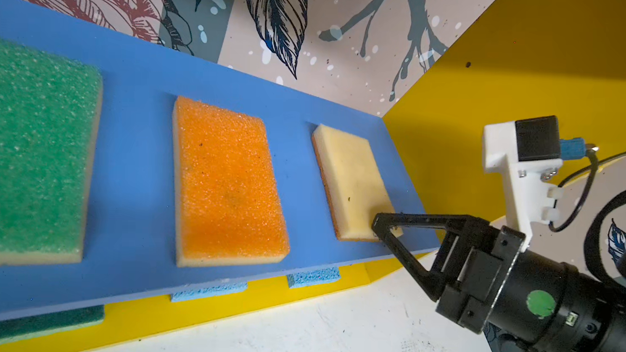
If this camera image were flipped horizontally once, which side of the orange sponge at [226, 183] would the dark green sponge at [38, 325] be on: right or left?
right
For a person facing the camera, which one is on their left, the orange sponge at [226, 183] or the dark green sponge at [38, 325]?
the orange sponge
